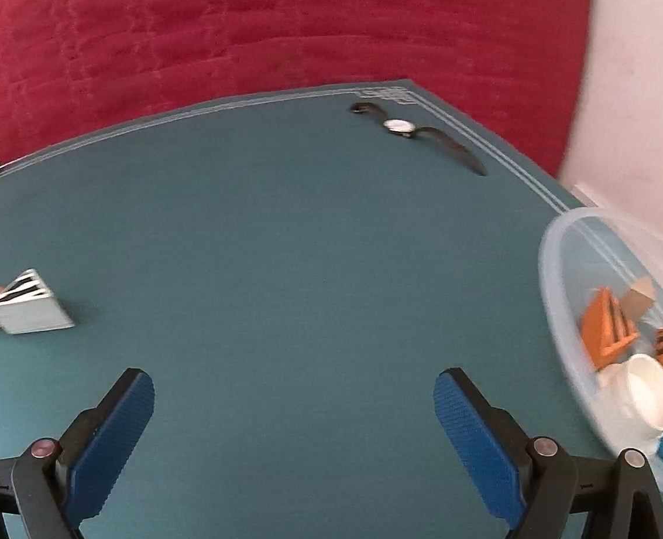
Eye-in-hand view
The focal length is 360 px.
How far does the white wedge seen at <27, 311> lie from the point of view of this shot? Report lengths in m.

Depth: 0.158 m.

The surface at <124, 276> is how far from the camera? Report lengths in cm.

Approximately 21.0 cm.

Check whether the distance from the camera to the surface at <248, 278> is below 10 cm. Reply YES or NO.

NO

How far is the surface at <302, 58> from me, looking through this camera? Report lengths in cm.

Somewhere near 44.2 cm.

